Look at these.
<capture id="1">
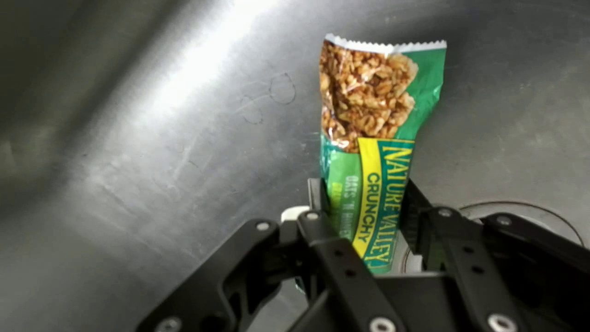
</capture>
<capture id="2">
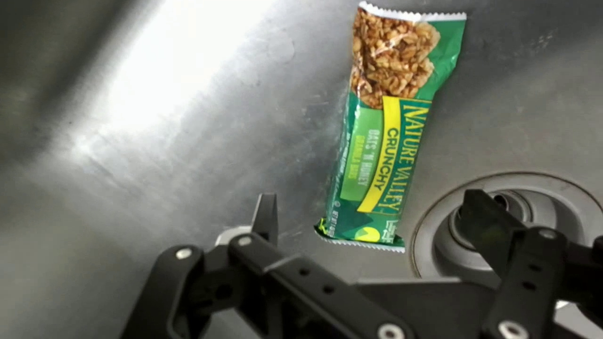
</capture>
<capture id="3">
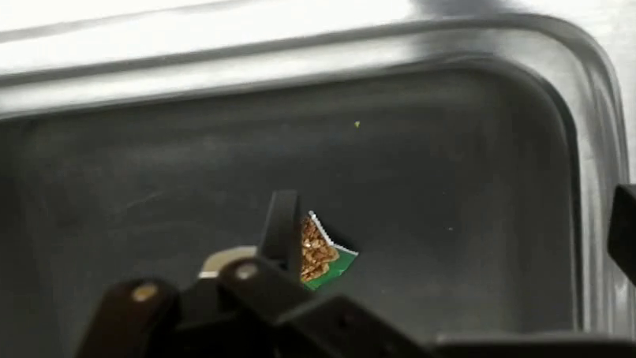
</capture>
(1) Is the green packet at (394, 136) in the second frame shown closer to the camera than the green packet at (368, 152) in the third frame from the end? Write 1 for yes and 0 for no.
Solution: 0
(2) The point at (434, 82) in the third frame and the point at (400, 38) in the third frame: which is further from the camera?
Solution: the point at (434, 82) in the third frame
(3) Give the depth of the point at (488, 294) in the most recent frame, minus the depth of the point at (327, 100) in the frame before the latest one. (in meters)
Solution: 0.252 m
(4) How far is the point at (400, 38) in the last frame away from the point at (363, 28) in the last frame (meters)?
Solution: 0.018 m
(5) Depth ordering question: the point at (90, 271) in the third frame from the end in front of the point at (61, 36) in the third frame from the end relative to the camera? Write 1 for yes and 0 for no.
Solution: 0
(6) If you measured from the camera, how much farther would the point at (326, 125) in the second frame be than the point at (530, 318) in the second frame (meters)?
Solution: 0.124 m
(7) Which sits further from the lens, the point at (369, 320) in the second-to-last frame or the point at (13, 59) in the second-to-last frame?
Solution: the point at (13, 59) in the second-to-last frame
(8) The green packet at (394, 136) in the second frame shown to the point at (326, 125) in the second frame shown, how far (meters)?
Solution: 0.040 m
